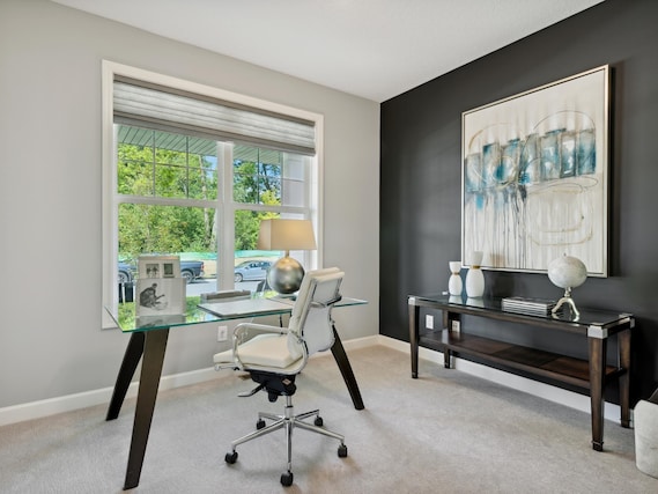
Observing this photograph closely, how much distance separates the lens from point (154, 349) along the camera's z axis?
5.91ft

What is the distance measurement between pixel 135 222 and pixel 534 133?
3.04 metres

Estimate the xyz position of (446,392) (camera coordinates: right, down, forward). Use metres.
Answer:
(0.88, 1.09, 2.77)

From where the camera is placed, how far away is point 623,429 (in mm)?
2207

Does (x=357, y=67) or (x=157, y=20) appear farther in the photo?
(x=357, y=67)

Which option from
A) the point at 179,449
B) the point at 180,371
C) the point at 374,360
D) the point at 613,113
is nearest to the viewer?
the point at 179,449

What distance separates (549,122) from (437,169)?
1.03 m

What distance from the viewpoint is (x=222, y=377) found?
304cm

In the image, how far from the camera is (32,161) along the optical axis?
2.33m

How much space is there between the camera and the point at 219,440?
2.09 metres

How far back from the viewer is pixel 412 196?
3.76 meters

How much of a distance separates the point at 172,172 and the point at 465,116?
8.18ft

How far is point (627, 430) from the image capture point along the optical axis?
2.19 meters

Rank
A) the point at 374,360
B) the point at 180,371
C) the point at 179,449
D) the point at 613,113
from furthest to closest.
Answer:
1. the point at 374,360
2. the point at 180,371
3. the point at 613,113
4. the point at 179,449

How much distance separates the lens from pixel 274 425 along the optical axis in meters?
1.96

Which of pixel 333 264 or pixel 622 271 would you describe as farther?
pixel 333 264

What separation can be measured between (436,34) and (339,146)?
1368mm

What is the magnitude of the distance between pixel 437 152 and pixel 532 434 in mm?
2391

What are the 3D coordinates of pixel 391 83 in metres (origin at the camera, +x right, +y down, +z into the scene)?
(0.61, -1.59, 3.61)

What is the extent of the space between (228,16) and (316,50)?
74cm

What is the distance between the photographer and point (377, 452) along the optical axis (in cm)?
196

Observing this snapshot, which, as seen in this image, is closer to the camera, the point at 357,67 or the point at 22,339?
the point at 22,339

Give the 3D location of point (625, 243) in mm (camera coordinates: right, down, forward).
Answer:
(1842, -22, 2321)
